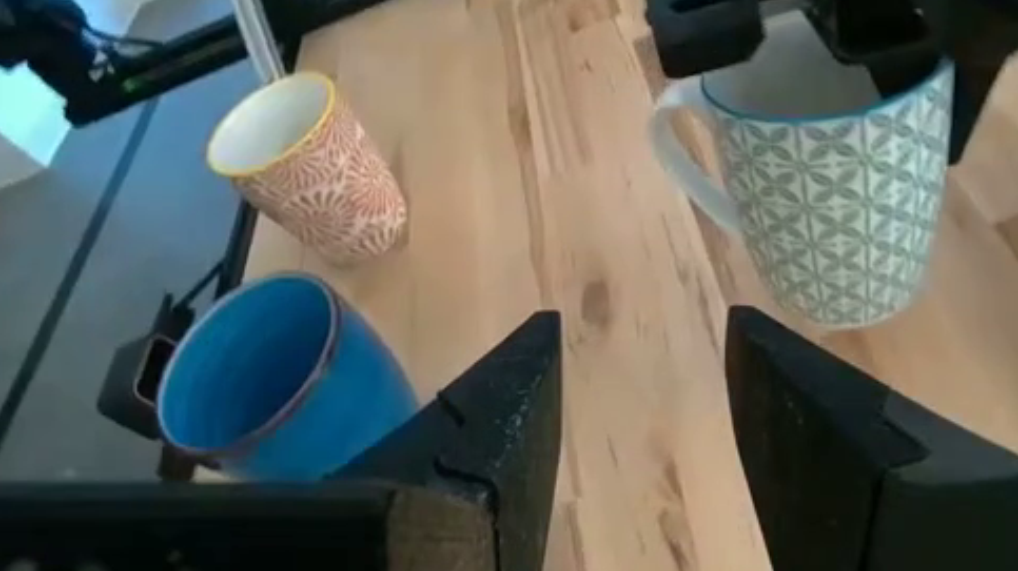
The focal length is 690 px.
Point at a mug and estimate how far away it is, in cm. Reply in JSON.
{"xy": [294, 152], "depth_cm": 37.5}
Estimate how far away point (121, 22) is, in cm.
326.5
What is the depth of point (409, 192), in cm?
48.6
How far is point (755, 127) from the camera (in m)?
0.22
